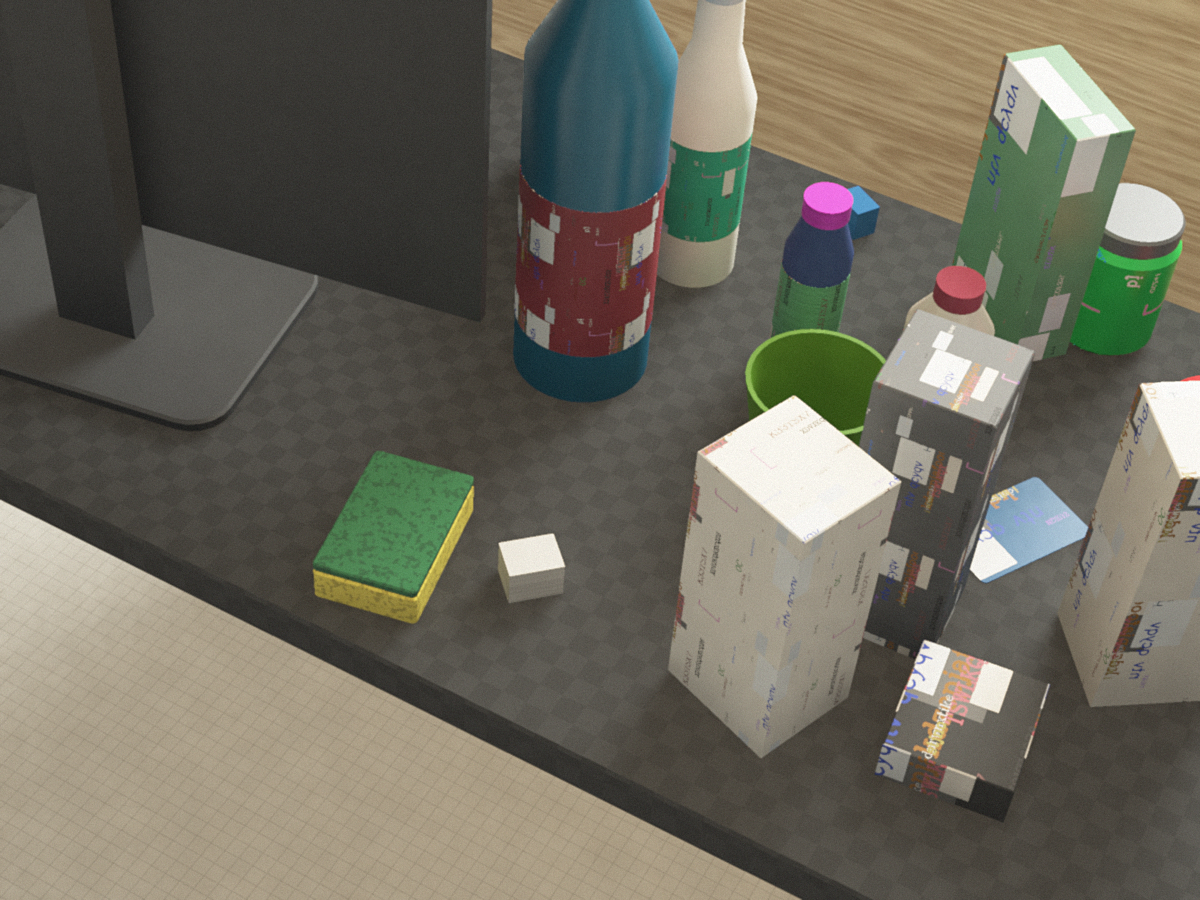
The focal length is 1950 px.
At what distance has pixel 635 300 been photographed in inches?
47.27

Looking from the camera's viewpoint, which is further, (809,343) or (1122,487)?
(809,343)

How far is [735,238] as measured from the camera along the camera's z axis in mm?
1323

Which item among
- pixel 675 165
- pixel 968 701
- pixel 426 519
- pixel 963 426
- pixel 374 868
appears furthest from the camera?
pixel 374 868

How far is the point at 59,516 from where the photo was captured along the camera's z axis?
117.4 cm

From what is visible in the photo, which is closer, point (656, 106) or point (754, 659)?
point (754, 659)

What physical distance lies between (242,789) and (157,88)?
1.036 meters

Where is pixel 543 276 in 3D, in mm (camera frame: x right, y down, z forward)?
(-34, -105, 1183)

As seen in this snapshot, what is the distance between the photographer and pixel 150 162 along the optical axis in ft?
3.850

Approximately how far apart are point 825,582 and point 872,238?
1.515 ft

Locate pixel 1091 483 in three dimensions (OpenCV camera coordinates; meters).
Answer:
(0.308, 0.021, 1.224)

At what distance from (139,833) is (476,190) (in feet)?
3.541

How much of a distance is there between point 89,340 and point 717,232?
414 millimetres

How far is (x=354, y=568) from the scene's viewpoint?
3.613 ft

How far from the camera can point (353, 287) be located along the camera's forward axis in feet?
4.301

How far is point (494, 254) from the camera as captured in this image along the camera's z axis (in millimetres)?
1343

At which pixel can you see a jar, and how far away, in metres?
(1130, 272), 1.249 metres

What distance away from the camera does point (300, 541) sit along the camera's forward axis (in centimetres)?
115.2
